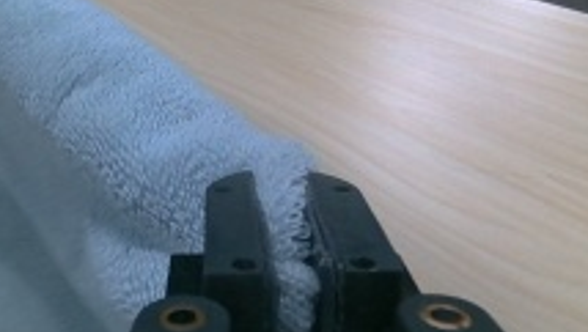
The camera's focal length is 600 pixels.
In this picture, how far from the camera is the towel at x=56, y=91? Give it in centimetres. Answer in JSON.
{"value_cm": 17.2}
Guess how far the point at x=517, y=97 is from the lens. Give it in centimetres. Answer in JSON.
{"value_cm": 40.6}
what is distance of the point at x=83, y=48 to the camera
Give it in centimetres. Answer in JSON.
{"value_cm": 18.0}
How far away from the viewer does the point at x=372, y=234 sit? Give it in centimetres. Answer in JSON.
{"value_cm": 8.8}
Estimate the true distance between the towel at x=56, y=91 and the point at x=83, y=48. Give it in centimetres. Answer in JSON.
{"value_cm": 1.8}
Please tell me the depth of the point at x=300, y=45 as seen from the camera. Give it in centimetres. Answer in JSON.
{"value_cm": 47.8}
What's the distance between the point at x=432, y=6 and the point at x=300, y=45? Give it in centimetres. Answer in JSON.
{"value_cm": 11.4}
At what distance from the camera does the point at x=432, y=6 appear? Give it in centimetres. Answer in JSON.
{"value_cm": 50.3}
